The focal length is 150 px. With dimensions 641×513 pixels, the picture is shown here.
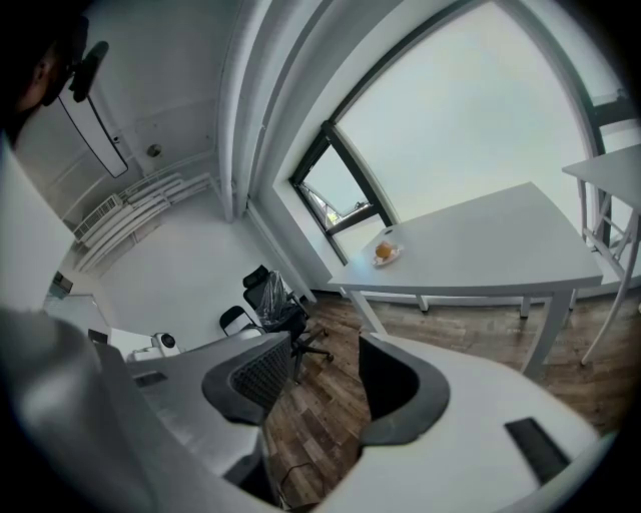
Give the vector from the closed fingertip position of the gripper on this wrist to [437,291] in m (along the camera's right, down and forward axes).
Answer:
(0.292, 0.034, 0.211)

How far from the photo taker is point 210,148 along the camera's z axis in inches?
75.44

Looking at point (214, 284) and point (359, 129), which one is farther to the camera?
point (214, 284)

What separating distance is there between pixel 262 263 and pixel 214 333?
141.4 cm

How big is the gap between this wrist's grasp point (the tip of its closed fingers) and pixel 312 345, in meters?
1.72

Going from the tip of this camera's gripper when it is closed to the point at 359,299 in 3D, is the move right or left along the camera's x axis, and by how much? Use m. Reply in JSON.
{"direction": "right", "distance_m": 0.194}

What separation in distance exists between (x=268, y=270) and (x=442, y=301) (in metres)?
2.46

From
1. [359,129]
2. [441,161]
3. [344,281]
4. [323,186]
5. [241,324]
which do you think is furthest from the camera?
[241,324]

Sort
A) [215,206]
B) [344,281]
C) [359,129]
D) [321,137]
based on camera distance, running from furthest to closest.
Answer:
[215,206] > [321,137] > [359,129] > [344,281]

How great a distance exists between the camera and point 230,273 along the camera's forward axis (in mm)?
2253

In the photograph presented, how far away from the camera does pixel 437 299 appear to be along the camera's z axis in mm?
1020

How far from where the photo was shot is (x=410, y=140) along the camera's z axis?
2.696 feet

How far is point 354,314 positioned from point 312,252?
923 mm

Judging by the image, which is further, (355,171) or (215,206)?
(215,206)

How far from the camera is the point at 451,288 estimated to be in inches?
11.09

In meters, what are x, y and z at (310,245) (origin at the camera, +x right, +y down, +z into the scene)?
(-0.138, -0.126, 1.917)

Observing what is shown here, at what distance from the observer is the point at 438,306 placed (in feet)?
3.35

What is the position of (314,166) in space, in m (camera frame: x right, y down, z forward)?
(-0.081, -1.051, 1.635)

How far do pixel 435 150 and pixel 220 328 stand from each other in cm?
326.1

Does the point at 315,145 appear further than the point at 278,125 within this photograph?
Yes

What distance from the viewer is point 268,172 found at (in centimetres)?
164.0

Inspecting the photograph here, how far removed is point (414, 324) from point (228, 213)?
267.6cm

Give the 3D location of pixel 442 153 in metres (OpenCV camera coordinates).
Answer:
(0.797, -0.677, 0.731)

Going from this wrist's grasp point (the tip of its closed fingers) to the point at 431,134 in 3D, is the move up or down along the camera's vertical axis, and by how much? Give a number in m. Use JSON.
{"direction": "up", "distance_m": 0.850}

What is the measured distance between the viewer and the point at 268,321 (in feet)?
4.90

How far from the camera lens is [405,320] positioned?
1.14 metres

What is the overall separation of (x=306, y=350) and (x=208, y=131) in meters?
3.24
